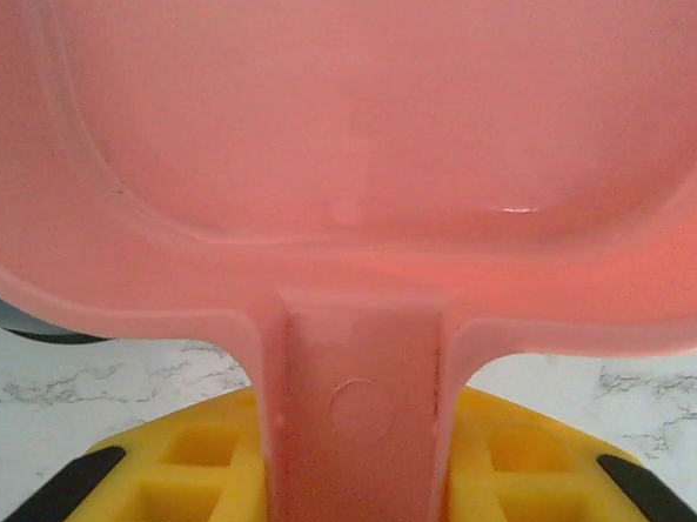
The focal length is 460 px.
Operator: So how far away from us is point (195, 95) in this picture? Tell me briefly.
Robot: It's 8.7 cm away.
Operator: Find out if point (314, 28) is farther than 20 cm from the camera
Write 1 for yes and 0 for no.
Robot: 0
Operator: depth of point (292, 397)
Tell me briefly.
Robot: I'd say 6.4 cm.
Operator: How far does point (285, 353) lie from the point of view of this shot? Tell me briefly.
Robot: Somewhere near 6.3 cm.
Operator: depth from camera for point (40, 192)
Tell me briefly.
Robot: Somewhere near 7.9 cm.
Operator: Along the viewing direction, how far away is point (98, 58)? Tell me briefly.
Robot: Estimated at 8.6 cm.
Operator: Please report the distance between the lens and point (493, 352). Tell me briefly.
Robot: 5.7 cm from the camera.
